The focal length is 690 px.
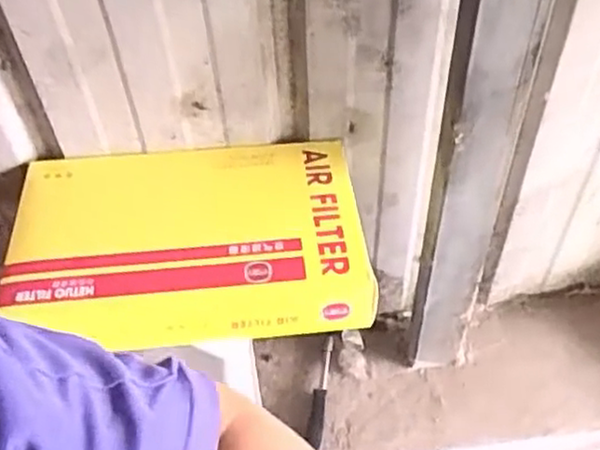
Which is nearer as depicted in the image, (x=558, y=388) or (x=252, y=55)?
(x=252, y=55)

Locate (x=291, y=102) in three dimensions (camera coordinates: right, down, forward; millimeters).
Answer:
(-8, -108, 612)

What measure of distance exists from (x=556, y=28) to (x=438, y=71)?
101mm

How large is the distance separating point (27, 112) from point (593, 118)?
20.34 inches

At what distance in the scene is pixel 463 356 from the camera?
0.836 m

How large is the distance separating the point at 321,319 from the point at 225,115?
0.200 m

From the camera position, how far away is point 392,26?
1.838 feet

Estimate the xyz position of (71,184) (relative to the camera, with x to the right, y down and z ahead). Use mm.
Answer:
(-204, -36, 626)

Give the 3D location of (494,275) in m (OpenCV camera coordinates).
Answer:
(0.241, 0.062, 0.851)

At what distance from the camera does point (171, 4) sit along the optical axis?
1.715 ft

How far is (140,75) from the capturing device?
0.581 m

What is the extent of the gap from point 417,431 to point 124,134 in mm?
467

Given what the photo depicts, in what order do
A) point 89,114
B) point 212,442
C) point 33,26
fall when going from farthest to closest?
point 89,114
point 33,26
point 212,442

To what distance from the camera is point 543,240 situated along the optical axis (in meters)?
0.801

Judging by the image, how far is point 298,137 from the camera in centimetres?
64.4

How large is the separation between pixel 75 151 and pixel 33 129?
0.129 ft

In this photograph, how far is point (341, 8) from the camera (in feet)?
1.793

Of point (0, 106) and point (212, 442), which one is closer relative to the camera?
point (212, 442)

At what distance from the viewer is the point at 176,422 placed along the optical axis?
0.314 meters

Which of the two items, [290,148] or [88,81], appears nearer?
[88,81]

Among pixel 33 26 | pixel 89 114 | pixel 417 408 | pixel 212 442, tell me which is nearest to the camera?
pixel 212 442

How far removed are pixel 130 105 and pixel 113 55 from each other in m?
0.053

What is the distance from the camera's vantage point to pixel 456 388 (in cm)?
84.0
